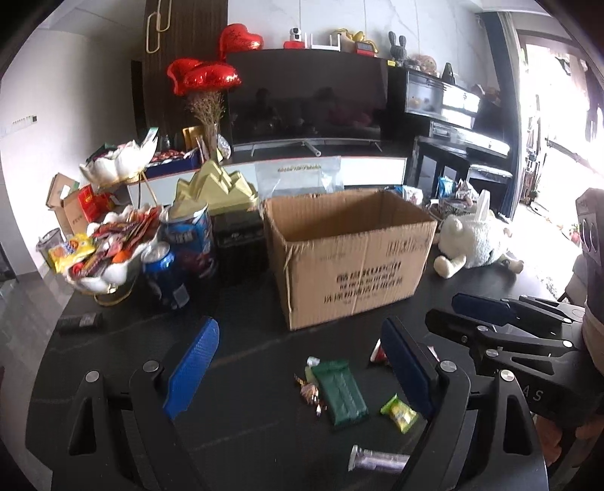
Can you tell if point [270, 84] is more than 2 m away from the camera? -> no
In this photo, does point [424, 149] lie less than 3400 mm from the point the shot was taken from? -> yes
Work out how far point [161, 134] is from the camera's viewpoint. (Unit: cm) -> Looks like 135.6 cm.
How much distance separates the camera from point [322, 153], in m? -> Estimated at 1.411 m.
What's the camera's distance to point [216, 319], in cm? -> About 35.6 cm from the camera.
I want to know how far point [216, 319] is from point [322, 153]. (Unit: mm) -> Best guess: 1345 mm.
